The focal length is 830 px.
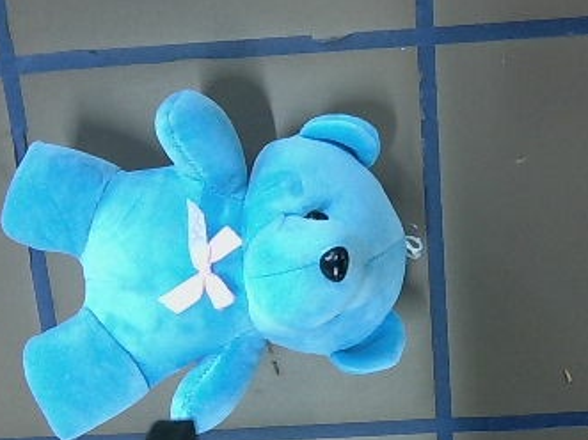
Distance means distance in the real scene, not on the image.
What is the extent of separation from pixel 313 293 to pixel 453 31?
6.62 inches

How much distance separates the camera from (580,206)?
1.526 ft

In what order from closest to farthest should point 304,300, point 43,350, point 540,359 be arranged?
point 304,300
point 43,350
point 540,359

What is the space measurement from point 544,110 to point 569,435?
201 mm

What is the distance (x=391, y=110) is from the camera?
46.8 centimetres

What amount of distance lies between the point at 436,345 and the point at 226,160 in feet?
0.557

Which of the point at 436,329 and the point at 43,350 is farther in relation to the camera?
the point at 436,329

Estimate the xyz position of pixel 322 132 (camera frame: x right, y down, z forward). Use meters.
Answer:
(0.016, -0.048, 0.452)

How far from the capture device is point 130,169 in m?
0.497

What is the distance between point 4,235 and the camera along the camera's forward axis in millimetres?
517

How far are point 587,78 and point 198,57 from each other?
0.218 meters

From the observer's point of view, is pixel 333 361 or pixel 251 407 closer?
pixel 333 361

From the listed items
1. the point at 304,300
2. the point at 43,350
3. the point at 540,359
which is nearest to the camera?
the point at 304,300

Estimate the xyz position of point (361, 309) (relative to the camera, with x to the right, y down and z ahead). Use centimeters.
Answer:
(3.5, 4.6, 42.6)

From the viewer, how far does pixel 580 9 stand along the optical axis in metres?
0.442

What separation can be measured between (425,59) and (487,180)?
0.253 ft

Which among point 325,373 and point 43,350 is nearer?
point 43,350

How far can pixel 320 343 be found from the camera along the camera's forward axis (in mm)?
429

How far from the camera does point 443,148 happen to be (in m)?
0.469

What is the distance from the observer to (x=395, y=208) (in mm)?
479

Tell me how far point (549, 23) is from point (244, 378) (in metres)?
0.256

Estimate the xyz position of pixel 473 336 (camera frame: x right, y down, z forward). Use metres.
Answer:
(0.108, 0.070, 0.490)

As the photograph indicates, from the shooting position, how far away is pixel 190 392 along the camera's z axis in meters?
0.444
